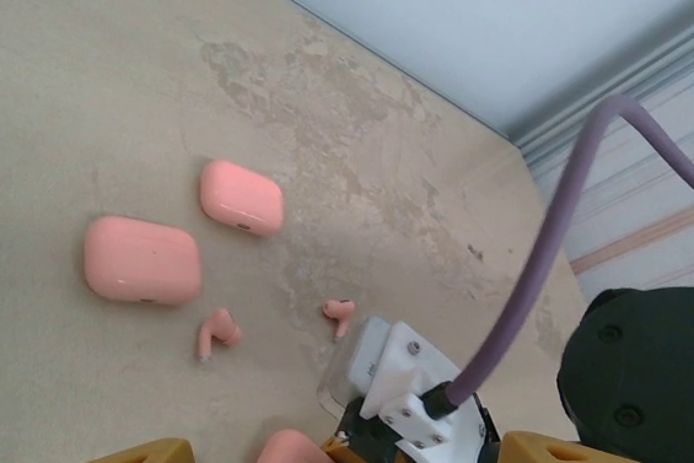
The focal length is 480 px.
Q: Which side should I shove the pink charging case near <138, 262> from, right or left, so it slides out of the frame across the more distant side edge?
A: left
Q: Which side of the rounded pink earbud near <222, 327> is its far side from the gripper, right or left, as the camera sees it?
A: left
Q: If the hand sits mid-frame, which side of it, right or left, has less room to spare because of the rounded pink earbud near <222, 327>?
A: left
